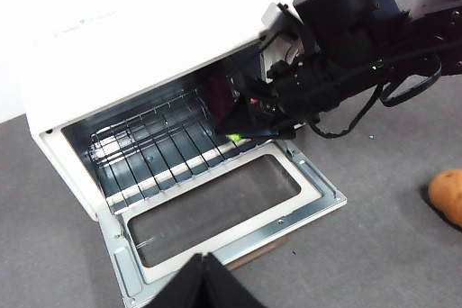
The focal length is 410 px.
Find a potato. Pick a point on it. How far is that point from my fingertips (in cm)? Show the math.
Where the fingertips would meet: at (206, 282), depth ≈ 12.3 cm
Potato: at (455, 188), depth ≈ 46.8 cm
Ahead = object depth − fingertip depth = 46.8 − 12.3 = 34.5 cm
Right of the fingertips ≈ 28.5 cm
Down from the fingertips ≈ -2.5 cm
Total distance = √(ahead² + right² + down²) = √(34.5² + 28.5² + (-2.5)²) = 44.8 cm
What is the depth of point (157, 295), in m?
0.10
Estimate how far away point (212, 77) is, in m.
0.62
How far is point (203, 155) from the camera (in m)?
0.59
